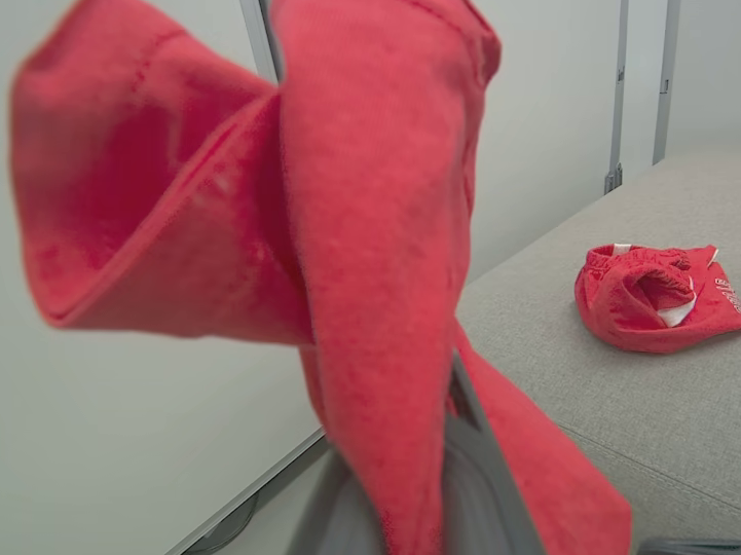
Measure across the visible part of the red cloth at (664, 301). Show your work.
Physical size ~ 9.6 cm
Endpoints: (664, 353), (665, 250)
Size in pixels = sqrt((665 - 664)**2 + (353 - 250)**2) = 103 px
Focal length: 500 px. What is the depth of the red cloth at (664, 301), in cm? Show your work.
Depth = focal length * physical size / size in pixels = 500 * 9.6 / 103 = 46.6 cm
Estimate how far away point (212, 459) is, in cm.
72.3
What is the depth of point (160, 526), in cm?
68.6
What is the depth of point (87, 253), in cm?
7.8
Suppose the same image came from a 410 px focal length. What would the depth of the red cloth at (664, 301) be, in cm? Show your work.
Depth = focal length * physical size / size in pixels = 410 * 9.6 / 103 = 38.2 cm
